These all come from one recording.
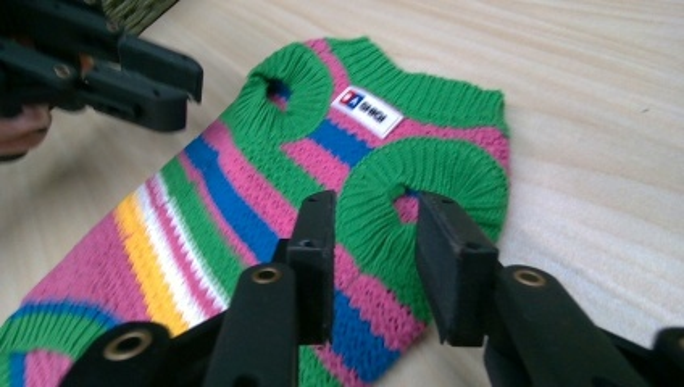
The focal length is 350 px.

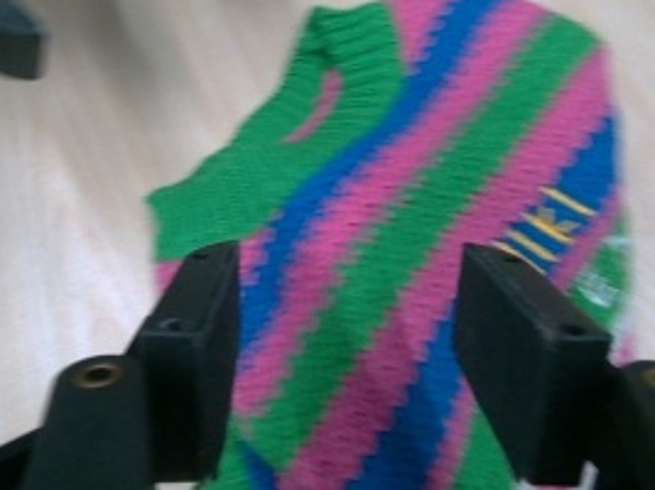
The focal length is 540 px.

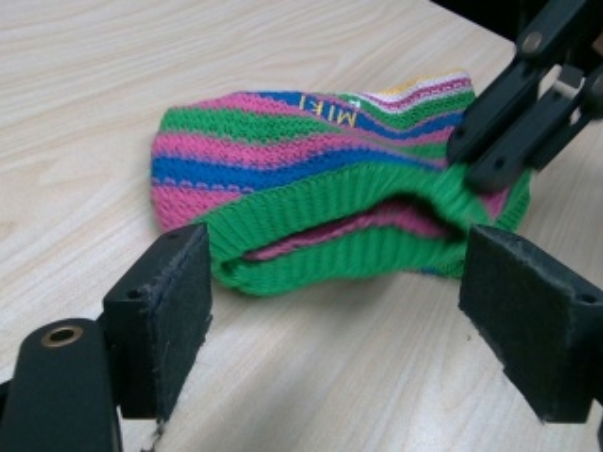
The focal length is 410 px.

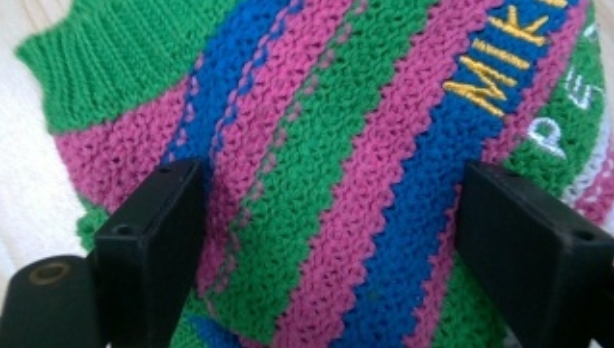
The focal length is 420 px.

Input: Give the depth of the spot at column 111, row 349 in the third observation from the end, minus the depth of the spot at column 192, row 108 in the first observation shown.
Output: -6.9 centimeters.
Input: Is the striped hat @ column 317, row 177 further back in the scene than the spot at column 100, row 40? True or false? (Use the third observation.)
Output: False.
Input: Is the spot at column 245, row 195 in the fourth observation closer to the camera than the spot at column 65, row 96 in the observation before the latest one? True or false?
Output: True.
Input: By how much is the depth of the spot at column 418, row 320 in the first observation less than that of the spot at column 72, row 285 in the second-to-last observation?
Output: 3.2 centimeters.
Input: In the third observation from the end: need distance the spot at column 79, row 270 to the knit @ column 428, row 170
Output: 11.5 centimeters.
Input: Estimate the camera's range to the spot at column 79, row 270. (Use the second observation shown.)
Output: 17.0 centimeters.
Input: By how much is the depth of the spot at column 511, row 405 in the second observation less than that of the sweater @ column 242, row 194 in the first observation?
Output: 8.8 centimeters.
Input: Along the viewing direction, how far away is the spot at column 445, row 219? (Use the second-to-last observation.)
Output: 15.1 centimeters.
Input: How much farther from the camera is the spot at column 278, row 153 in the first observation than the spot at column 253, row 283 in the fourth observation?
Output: 8.0 centimeters.
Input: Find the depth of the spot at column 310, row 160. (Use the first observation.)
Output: 16.6 centimeters.
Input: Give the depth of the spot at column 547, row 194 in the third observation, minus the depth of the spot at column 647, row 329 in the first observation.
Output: 15.2 centimeters.
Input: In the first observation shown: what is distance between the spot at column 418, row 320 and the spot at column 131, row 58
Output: 17.2 centimeters.
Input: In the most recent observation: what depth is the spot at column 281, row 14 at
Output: 9.2 centimeters.
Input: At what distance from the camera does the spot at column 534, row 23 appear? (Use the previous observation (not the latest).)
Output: 13.9 centimeters.
